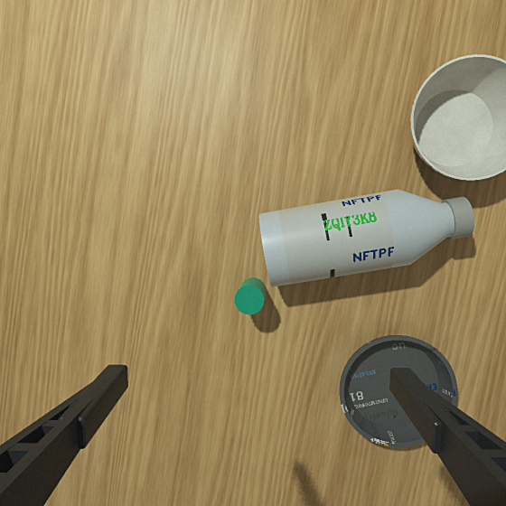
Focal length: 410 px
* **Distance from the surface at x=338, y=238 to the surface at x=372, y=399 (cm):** 15.5
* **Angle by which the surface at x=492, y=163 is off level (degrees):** 71
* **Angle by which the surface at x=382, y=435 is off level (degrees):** 72
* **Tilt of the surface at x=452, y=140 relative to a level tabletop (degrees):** 0
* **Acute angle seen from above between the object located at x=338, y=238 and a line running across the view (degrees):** 10
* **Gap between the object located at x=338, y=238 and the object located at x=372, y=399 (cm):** 5.7
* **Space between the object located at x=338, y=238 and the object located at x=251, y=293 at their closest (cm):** 0.8
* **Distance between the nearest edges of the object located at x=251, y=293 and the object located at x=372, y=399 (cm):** 8.4
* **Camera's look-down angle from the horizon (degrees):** 83
